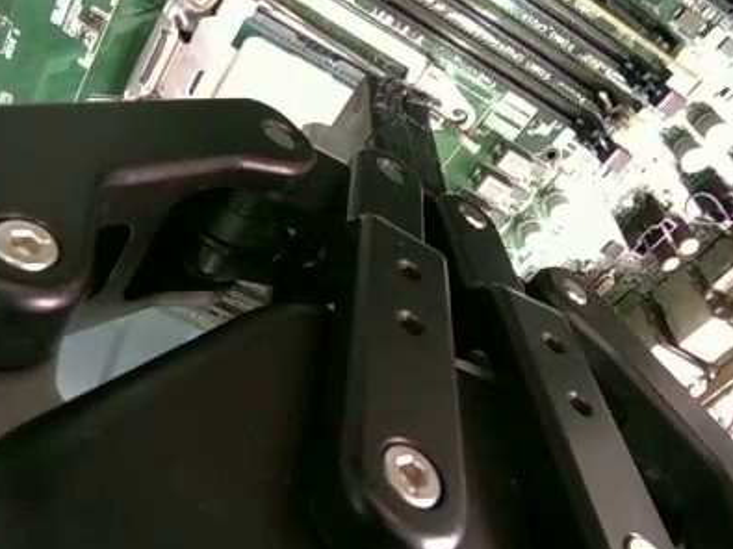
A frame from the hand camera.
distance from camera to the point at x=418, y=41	21.0 centimetres.
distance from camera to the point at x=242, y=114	11.6 centimetres.
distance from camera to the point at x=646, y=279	26.4 centimetres.
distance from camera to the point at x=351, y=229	10.5 centimetres.
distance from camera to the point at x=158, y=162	9.5 centimetres.
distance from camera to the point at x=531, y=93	21.8 centimetres.
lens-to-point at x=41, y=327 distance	7.1 centimetres.
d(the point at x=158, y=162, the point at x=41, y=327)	3.1 centimetres.
